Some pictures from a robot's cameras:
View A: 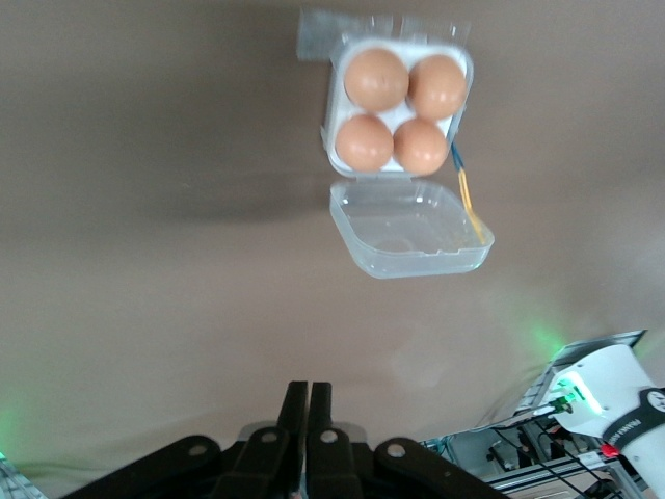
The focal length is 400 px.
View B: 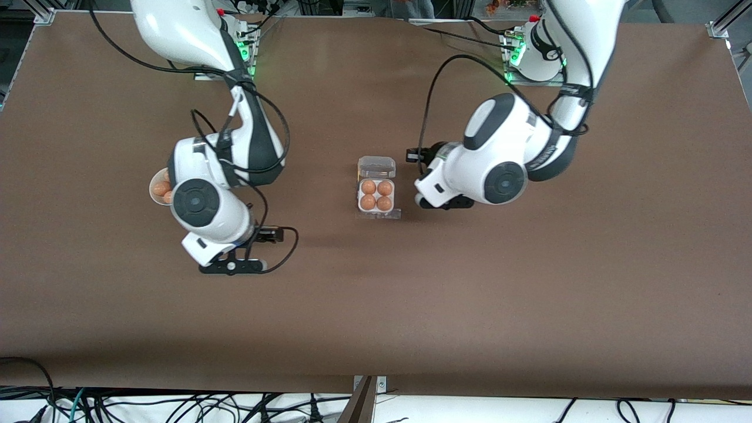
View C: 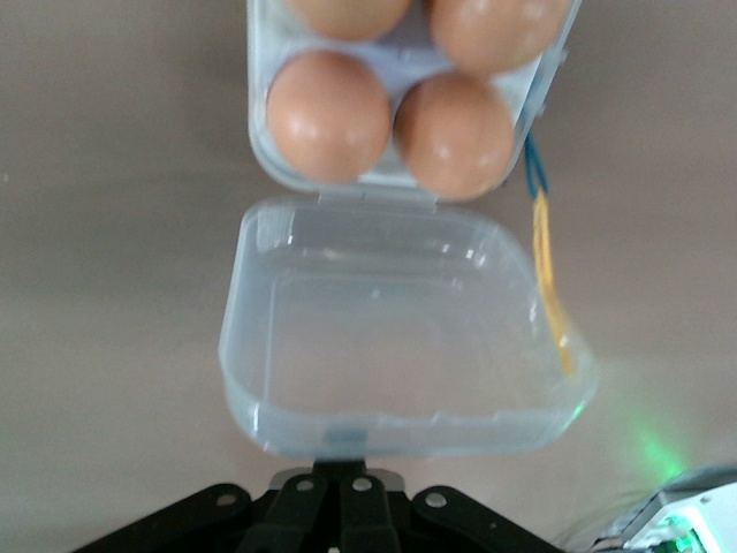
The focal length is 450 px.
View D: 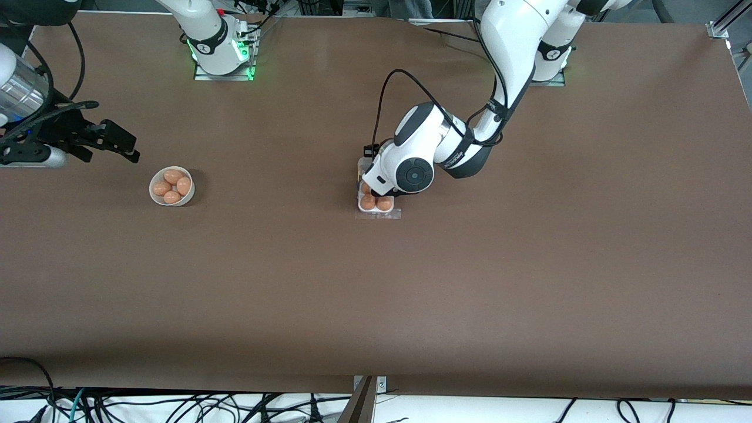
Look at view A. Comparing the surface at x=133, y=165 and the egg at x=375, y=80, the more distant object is the surface at x=133, y=165.
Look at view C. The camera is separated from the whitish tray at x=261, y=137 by 158mm.
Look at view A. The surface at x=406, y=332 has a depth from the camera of 545mm.
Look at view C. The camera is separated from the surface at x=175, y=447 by 351mm.
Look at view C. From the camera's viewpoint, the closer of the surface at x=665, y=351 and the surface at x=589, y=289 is the surface at x=589, y=289.
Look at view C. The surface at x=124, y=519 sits 427mm from the camera.
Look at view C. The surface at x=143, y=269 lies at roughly 233mm from the camera.
